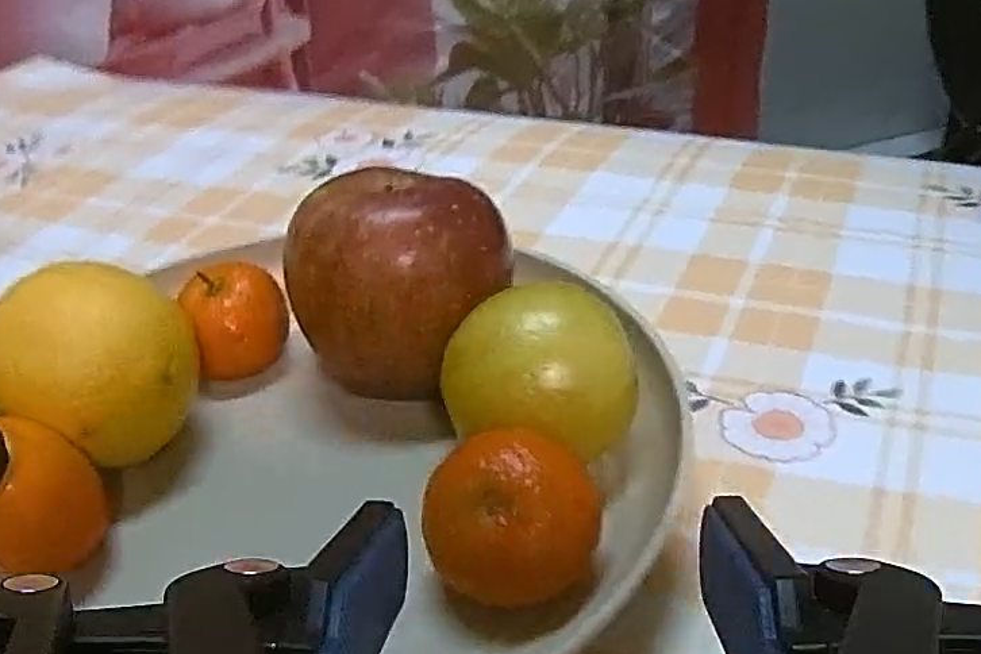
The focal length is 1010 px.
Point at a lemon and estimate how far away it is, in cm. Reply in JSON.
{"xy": [85, 349], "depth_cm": 22.8}
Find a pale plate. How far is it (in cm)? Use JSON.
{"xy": [273, 458], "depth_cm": 25.9}
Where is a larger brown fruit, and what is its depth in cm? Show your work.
Pixel: (393, 257)
Edge pixels: (375, 398), (412, 172)
Size in the image = √((412 − 375)² + (398 − 172)²) = 229 px
True size ≈ 6.1 cm
Depth = focal length × true size ÷ size in the image = 1010 × 6.1 ÷ 229 = 26.9 cm
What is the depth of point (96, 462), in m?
0.23
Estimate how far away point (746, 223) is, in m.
0.37
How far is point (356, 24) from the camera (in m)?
0.81
